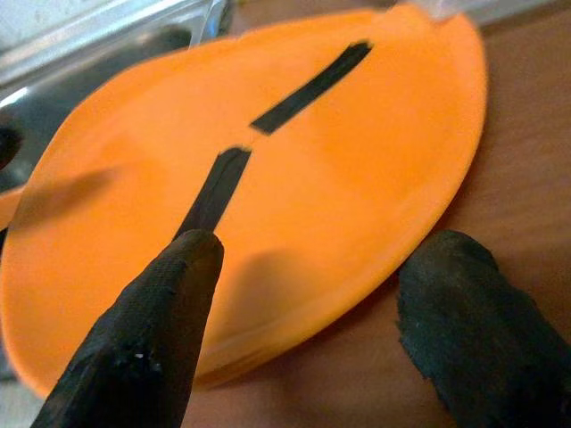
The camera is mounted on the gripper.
Measured from the camera, the farther of the spot at pixel (459, 244) and the spot at pixel (169, 33) is the spot at pixel (169, 33).
Taking depth into account, the spot at pixel (359, 53) and the spot at pixel (459, 244) are 0.131 m apart.
The segment joining the spot at pixel (102, 117) and the spot at pixel (169, 33) has a length of 0.193 m.
Comparing the spot at pixel (564, 284) and the spot at pixel (102, 117), the smaller distance from the camera belongs to the spot at pixel (564, 284).
The depth of the spot at pixel (359, 53) is 0.182 m.
A string stretched from the spot at pixel (421, 258) to the spot at pixel (564, 284) would measure 0.041 m.
Looking through the camera, the spot at pixel (452, 382) is about 0.074 m away.
The picture puts the spot at pixel (421, 258) at a depth of 0.087 m.
